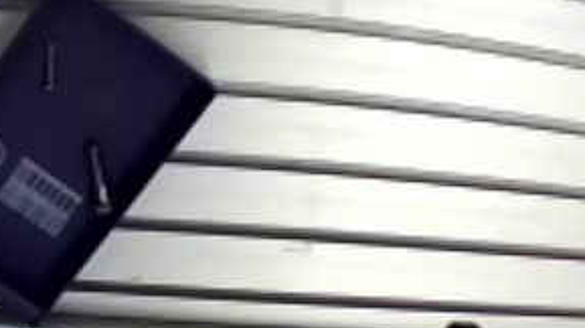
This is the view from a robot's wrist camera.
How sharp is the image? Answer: Rather blurry and low in detail.
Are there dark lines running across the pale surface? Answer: Yes, several.
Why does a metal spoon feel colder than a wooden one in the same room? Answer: Metal conducts heat away from your hand faster than wood does.
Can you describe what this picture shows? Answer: A dark blue or purple flat object with a pale label and two thin metallic-looking pieces on it rests on a bright, pale surface crossed by dark grooves.
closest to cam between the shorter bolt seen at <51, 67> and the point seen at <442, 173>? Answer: shorter bolt
